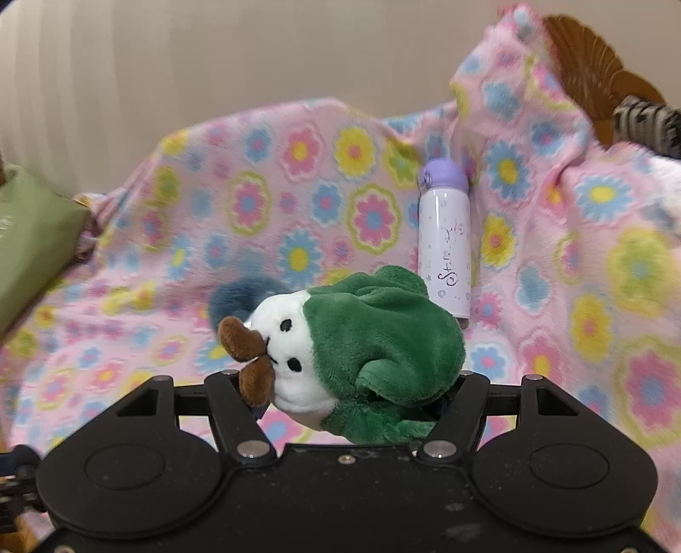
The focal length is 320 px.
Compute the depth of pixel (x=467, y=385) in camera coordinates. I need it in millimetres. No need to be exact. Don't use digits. Eighty-five millimetres.
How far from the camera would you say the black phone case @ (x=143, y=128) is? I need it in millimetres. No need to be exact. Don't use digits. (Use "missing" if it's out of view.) missing
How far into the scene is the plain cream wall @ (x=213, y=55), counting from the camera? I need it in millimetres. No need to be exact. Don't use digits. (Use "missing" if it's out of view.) Three hundred fifty-three millimetres.
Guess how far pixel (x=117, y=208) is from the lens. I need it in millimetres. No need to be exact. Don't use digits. Four hundred forty millimetres.
